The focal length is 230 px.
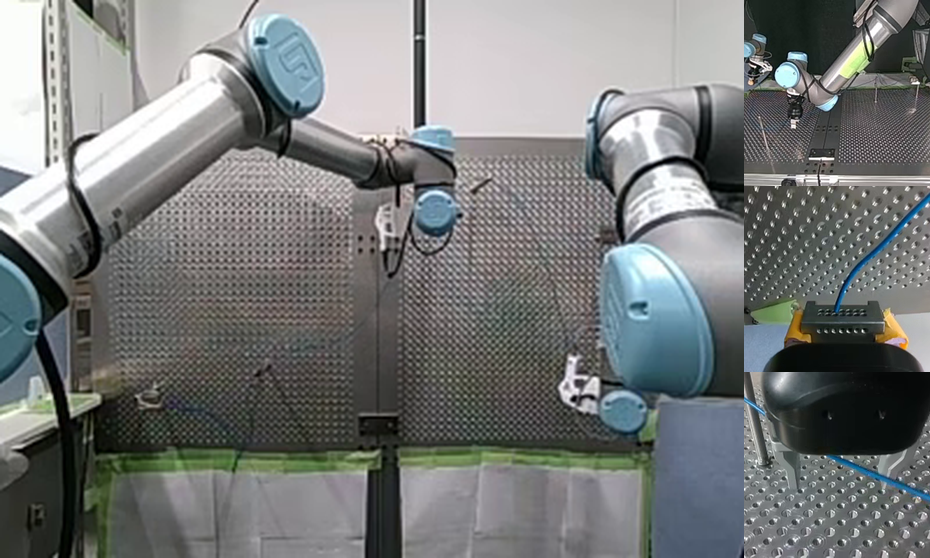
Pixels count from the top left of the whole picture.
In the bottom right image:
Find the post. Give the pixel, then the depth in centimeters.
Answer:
(752, 422), 23.8 centimeters

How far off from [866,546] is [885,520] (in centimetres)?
3.2

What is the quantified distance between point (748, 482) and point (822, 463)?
85 millimetres

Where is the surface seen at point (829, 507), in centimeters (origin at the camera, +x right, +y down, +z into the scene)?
(-0.7, 3.9, 21.7)

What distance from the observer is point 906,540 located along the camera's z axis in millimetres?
189

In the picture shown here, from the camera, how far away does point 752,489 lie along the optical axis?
235 millimetres

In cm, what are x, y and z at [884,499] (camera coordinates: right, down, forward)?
(4.5, 3.3, 22.6)

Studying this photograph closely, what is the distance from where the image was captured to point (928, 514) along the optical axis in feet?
0.692

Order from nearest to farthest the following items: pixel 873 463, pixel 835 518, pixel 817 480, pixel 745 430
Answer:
pixel 835 518
pixel 817 480
pixel 873 463
pixel 745 430

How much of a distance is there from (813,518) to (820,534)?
19 millimetres

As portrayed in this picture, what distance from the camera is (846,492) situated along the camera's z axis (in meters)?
0.233

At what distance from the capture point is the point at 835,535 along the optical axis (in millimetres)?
192

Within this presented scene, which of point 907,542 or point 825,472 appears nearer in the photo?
point 907,542

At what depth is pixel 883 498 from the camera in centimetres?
22.7

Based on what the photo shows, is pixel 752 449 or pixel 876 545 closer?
pixel 876 545

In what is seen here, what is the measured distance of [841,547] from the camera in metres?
0.183

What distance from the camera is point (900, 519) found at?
0.206 meters

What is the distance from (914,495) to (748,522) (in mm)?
156
